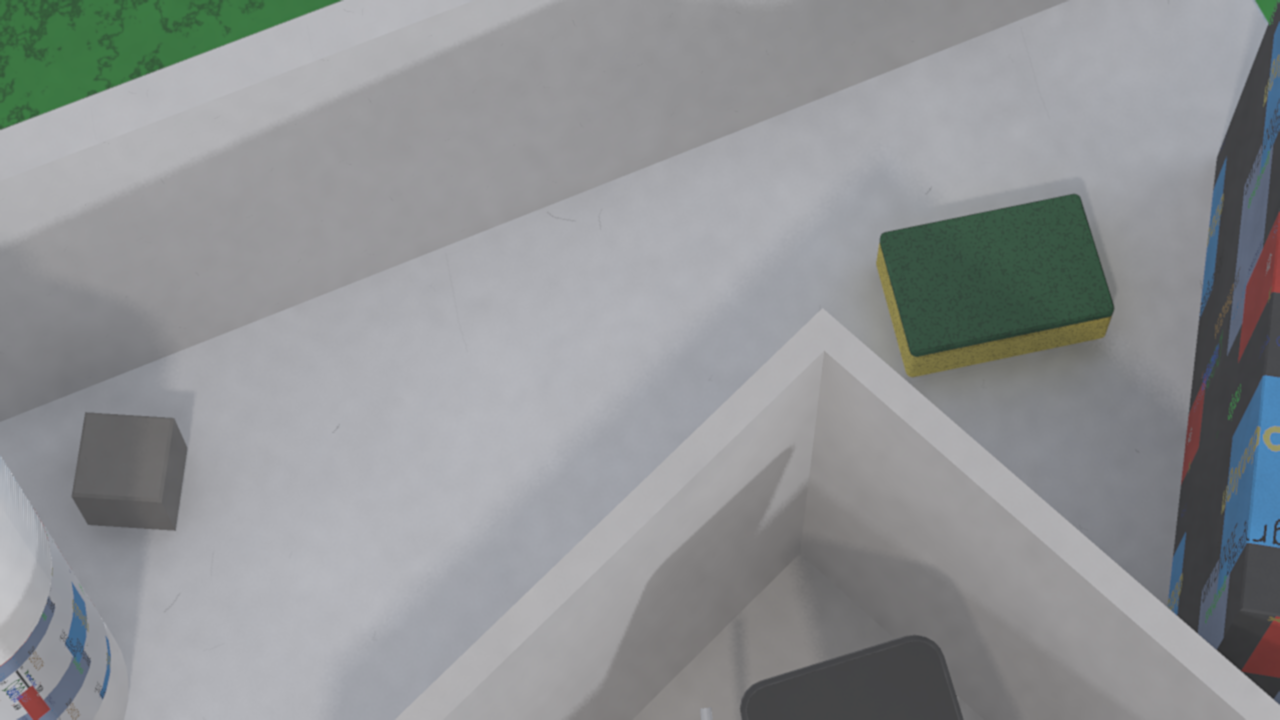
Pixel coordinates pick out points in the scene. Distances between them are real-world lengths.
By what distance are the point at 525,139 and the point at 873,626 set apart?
0.25 m

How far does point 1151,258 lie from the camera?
1.24 metres

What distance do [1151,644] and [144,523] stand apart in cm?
45.0

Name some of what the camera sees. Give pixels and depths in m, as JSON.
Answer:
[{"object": "sponge", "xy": [994, 285], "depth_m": 1.200}]

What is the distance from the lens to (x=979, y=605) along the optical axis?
1.05m

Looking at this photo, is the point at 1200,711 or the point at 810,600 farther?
the point at 810,600

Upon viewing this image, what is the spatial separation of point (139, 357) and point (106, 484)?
7.5 cm

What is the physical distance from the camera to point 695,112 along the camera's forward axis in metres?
1.23

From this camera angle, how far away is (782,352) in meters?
0.98

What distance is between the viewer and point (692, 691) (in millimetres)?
1160

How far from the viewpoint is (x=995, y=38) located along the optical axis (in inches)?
50.40

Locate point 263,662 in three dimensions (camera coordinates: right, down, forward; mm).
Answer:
(-156, 125, 1170)

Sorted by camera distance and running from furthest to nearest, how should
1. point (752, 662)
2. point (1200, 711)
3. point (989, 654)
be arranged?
point (752, 662)
point (989, 654)
point (1200, 711)

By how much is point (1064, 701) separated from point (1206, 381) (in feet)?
0.57

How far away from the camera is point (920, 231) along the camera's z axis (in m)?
1.21

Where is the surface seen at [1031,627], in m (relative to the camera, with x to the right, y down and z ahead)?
(0.142, 0.097, 1.027)

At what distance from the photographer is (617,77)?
1.17 meters

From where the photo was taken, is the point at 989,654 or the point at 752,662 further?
the point at 752,662
